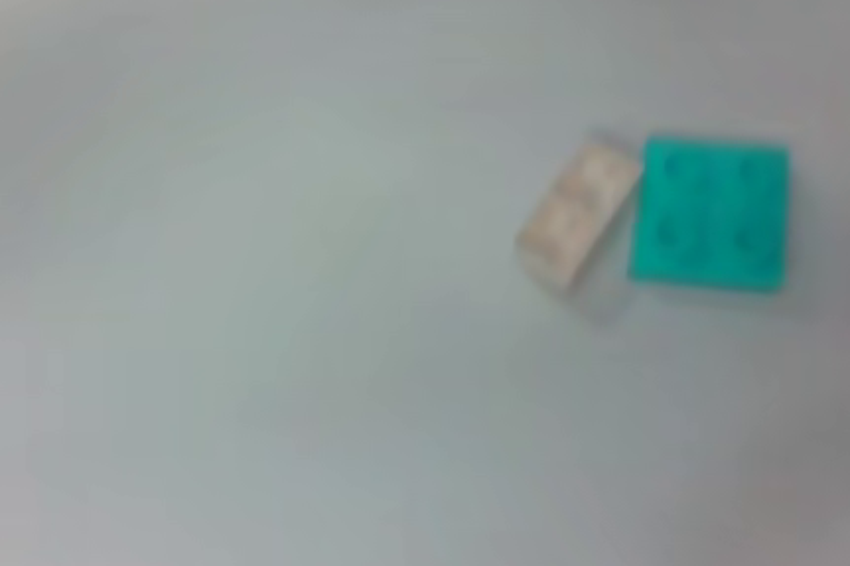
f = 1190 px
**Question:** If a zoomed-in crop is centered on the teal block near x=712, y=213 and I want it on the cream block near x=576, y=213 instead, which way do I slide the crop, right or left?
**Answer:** left

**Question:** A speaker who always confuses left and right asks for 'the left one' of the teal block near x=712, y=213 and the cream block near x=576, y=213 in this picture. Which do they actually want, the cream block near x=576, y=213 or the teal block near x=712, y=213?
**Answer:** the teal block

